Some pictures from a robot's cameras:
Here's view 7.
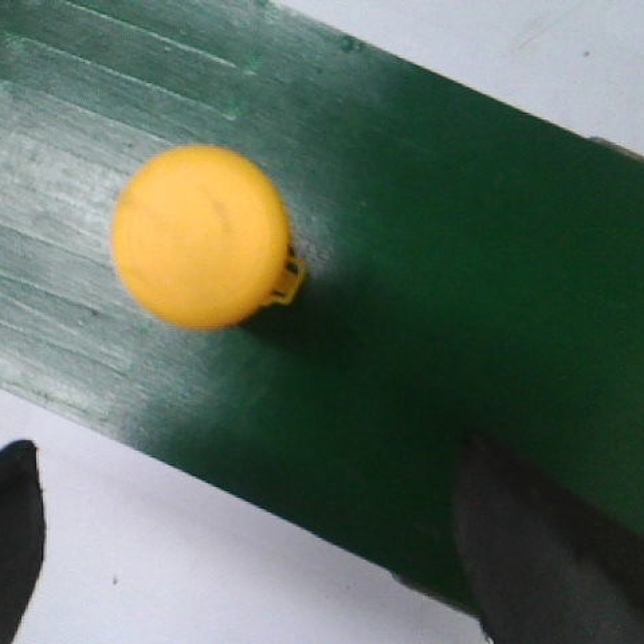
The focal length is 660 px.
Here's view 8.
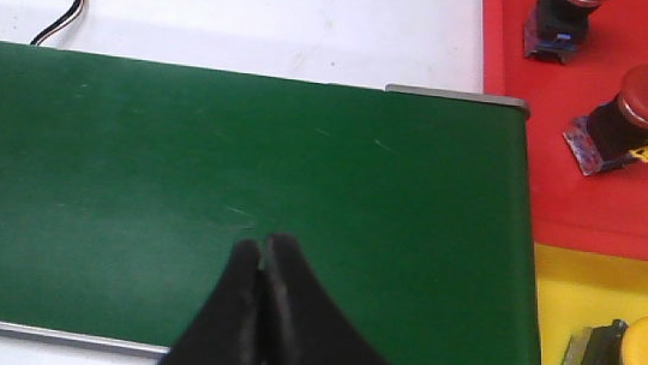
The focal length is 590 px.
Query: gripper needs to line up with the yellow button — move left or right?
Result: Right
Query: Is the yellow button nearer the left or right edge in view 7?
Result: Left
